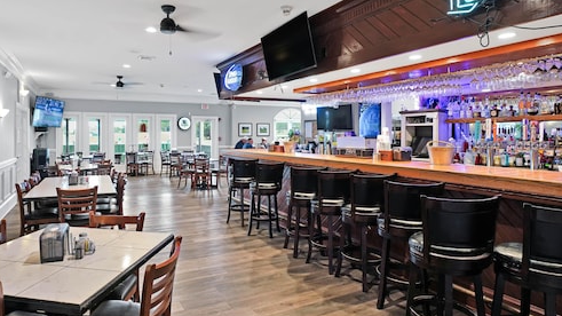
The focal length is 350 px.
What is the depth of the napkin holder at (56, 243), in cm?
189.7
